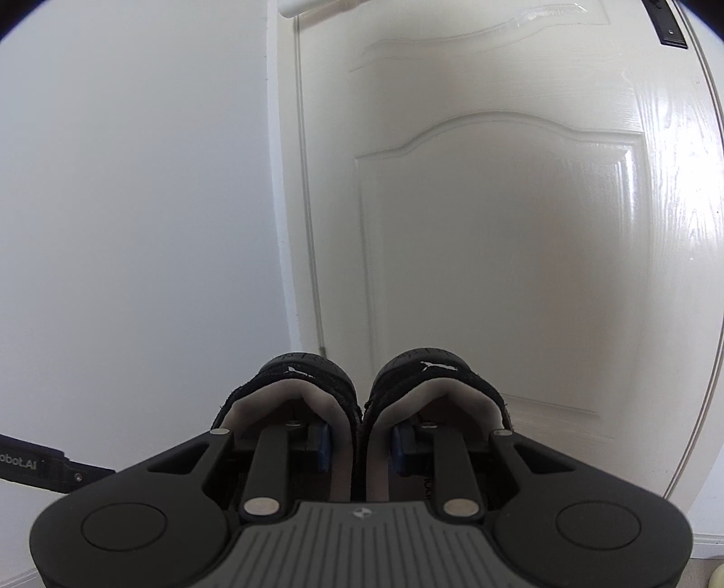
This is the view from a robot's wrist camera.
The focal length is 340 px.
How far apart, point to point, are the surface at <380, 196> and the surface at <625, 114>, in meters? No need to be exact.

approx. 0.41 m

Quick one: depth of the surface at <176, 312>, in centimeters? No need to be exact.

approx. 57 cm

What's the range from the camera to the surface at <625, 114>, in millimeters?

approx. 276 mm

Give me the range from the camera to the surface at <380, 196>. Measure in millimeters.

approx. 533 mm

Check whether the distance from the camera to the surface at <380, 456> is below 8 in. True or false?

true

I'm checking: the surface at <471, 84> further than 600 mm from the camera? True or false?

false

